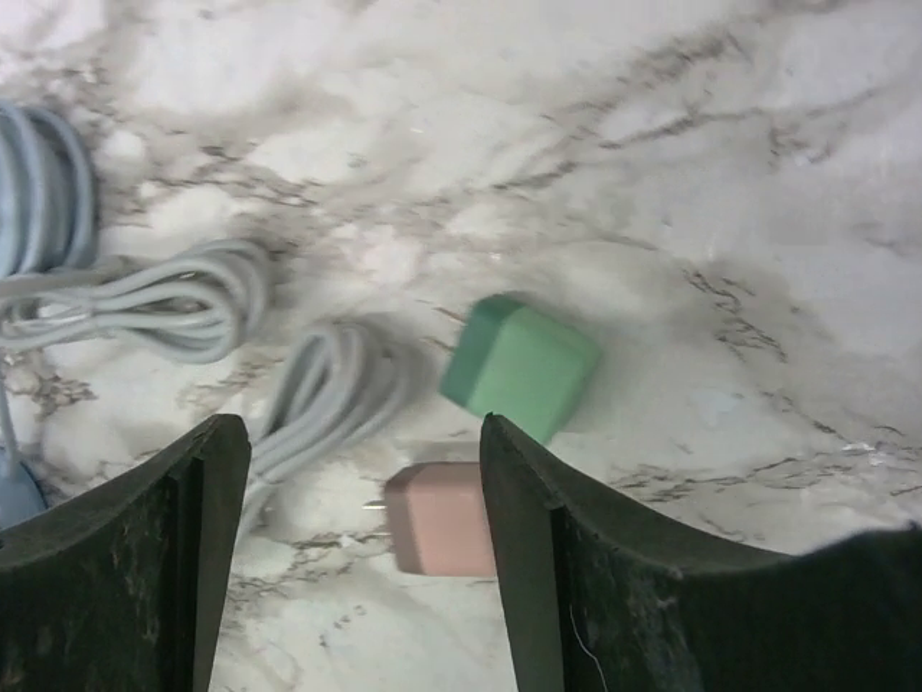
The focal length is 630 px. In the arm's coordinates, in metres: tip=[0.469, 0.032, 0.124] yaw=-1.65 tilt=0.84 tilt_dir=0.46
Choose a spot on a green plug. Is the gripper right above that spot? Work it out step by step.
Green plug: pixel (525, 361)
Where the gripper would land: (496, 361)
Offset right in the image: about 0.011 m
Offset up in the image: about 0.001 m
Image right, in the arm's axes = (cos(yaw), sin(yaw)) = (cos(-1.65), sin(-1.65)) = (-0.079, -0.997)
Image up, in the arm's axes = (-sin(yaw), cos(yaw)) = (0.997, -0.079)
Move = offset right * image right + offset up * image up = 0.011 * (-0.079, -0.997) + 0.001 * (0.997, -0.079) = (0.000, -0.011) m
Target = tip + move = (0.469, 0.032) + (0.000, -0.011) = (0.469, 0.021) m
Length of the move = sqrt(0.000^2 + (-0.011)^2) = 0.011 m
Lined up (within 0.02 m)? 0.011 < 0.02, so yes
